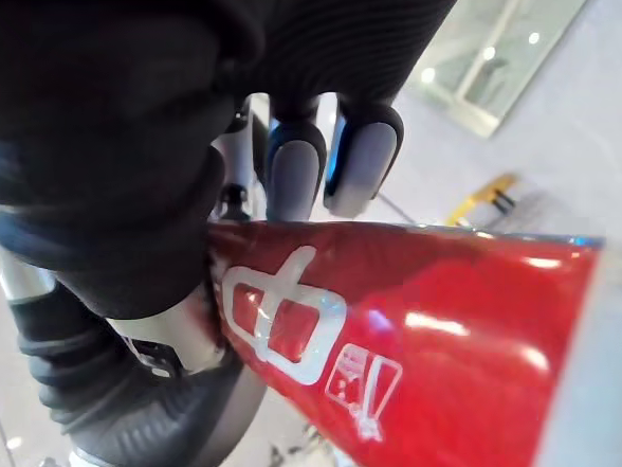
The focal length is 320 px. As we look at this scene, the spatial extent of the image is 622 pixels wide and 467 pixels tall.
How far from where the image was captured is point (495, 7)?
460 millimetres

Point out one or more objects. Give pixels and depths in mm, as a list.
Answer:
- tube [439,329]: 58 mm

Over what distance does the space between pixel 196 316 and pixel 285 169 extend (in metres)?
0.057

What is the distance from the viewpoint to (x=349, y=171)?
3.83 inches

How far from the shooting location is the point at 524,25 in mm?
442

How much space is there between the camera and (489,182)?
1.857 ft

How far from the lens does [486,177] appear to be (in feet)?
1.864

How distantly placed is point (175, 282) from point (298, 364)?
0.108 feet

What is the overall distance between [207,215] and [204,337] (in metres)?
0.036

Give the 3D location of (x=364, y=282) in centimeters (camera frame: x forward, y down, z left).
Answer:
(6.5, 1.0, -1.1)

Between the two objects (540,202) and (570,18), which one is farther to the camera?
(540,202)

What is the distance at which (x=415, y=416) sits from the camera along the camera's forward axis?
0.191 feet

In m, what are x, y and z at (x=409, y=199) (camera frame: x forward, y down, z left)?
(0.721, -0.075, -0.218)

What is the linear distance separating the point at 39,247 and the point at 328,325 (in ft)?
0.177

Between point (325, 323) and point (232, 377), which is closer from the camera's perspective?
point (325, 323)

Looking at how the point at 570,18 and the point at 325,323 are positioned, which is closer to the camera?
the point at 325,323

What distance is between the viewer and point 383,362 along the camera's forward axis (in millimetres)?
60

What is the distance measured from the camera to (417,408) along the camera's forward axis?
2.30 inches
